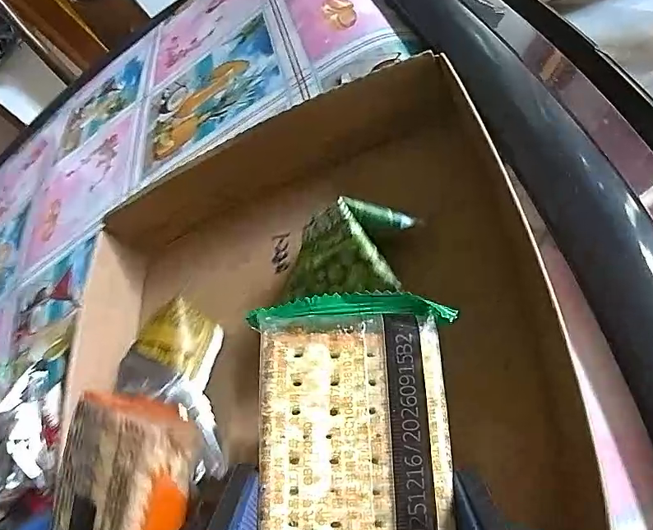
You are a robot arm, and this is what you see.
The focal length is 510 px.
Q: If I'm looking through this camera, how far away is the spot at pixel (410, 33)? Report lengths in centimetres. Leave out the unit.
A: 28.8
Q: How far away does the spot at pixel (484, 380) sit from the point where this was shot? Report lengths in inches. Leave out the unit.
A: 6.1
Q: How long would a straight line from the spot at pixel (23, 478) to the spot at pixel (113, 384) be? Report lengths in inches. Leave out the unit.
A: 2.9
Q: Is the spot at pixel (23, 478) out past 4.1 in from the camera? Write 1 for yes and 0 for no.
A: 1
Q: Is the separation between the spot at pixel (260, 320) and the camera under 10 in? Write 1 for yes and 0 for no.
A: 1
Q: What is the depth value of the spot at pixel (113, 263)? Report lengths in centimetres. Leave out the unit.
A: 26.9
